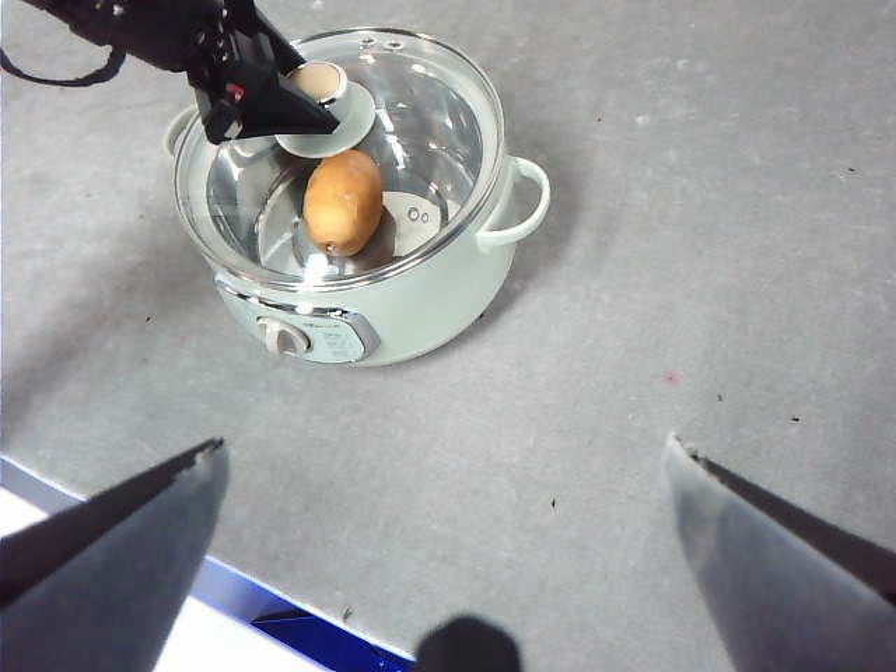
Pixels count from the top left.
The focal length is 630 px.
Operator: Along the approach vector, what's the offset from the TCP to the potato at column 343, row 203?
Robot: 353 millimetres
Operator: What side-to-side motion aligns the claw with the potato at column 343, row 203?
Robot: Left 84 millimetres
